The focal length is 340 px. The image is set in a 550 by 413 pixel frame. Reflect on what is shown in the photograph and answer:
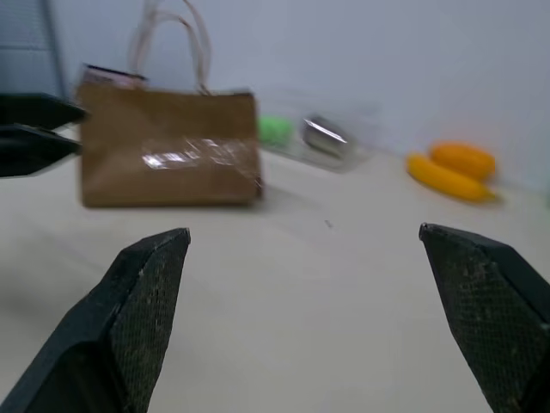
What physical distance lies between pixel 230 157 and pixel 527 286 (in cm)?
36.1

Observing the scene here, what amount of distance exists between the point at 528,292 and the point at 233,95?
374 millimetres

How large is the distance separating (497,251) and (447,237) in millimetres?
15

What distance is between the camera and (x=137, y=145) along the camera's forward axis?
0.388 metres

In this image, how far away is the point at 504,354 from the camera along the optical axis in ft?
0.217

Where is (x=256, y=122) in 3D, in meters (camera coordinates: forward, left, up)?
(0.411, 0.017, 0.101)

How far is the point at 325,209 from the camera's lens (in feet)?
1.429

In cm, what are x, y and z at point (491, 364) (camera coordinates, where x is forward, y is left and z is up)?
(7.0, -4.6, -3.3)

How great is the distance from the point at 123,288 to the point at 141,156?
0.351 meters

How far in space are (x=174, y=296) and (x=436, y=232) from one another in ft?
0.240

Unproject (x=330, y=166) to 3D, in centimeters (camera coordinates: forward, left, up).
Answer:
(58.3, -10.2, 6.8)

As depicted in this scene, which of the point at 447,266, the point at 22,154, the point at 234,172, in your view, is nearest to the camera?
the point at 447,266

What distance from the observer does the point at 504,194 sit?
0.554 meters

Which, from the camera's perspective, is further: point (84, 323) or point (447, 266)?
point (447, 266)

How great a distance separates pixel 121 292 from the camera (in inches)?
2.54

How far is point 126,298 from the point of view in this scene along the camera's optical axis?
63 millimetres

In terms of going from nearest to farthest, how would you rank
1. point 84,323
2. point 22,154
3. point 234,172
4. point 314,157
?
point 84,323, point 22,154, point 234,172, point 314,157

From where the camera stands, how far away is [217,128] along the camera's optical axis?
404 mm

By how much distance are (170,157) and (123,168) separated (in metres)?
0.054

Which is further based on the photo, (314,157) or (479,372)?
(314,157)

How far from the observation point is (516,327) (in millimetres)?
63

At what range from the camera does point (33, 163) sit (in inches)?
7.88

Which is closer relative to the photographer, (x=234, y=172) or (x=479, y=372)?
(x=479, y=372)
